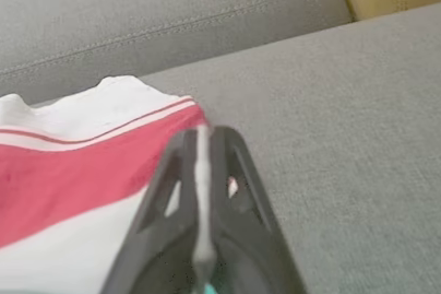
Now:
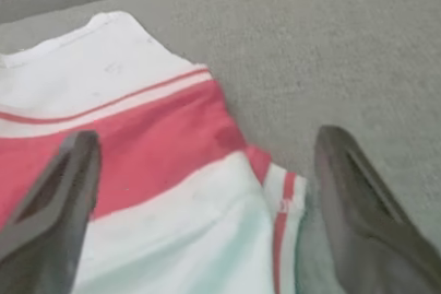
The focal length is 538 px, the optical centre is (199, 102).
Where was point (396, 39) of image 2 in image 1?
[355, 153]
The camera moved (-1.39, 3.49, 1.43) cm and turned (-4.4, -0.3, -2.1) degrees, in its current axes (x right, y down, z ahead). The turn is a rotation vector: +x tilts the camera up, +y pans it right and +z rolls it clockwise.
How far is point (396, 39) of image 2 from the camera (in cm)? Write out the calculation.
Same point in image 1: (355, 153)
Lens distortion: small
Without the rotation = (355, 153) rotated by (4.4, 0.3, 2.1) degrees = (356, 117)
Disparity in y = 117 - 39 = 78 px
Pixels from centre = 117 - 102 = 15 px
Depth = (focal length * move down - pixels from centre * move ahead) / disparity = (538 * 3.49 - 15 * 1.43) / 78 = (1877.62 - 21.45) / 78 = 1856.17 / 78 = 23.8 cm
